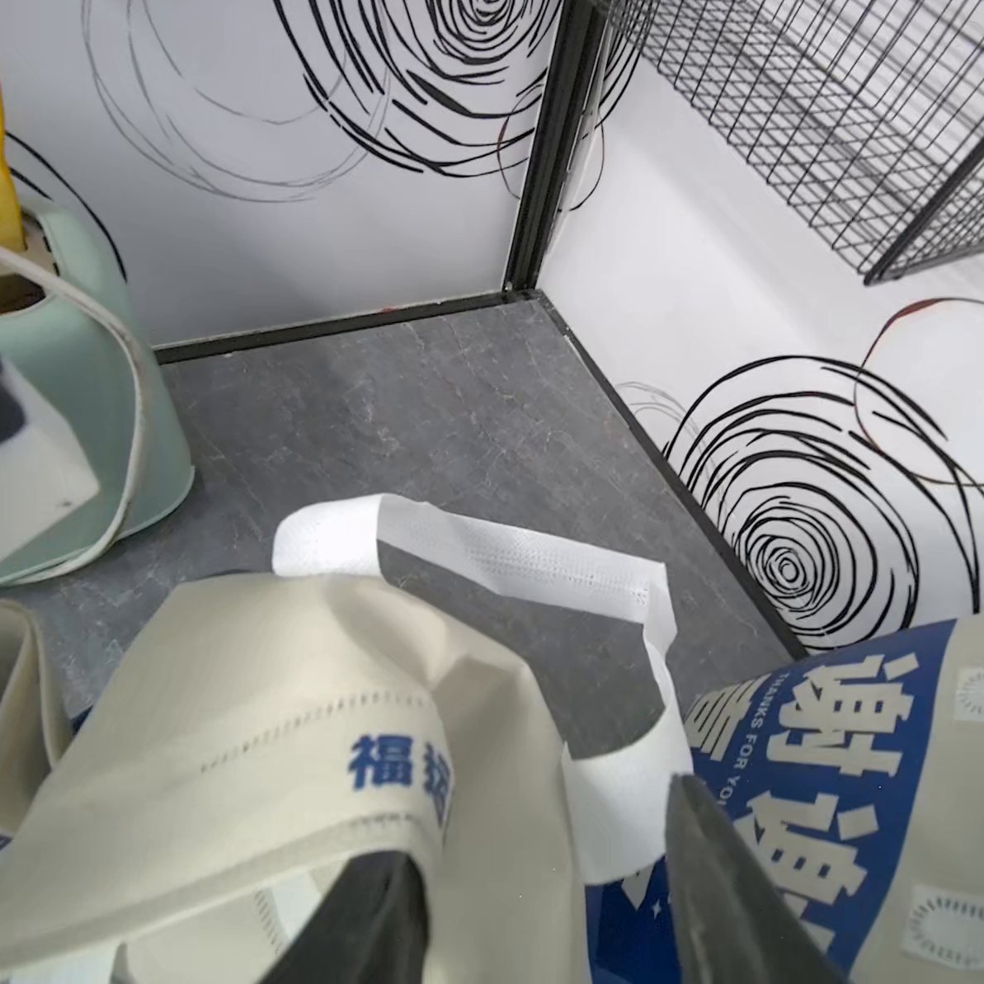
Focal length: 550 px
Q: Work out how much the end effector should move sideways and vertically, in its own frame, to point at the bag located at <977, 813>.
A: The alignment correction needed for the bag located at <977, 813> in the tool frame is 5.9 inches to the right and 3.7 inches down.
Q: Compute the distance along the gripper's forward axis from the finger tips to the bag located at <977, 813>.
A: Approx. 2.6 inches.
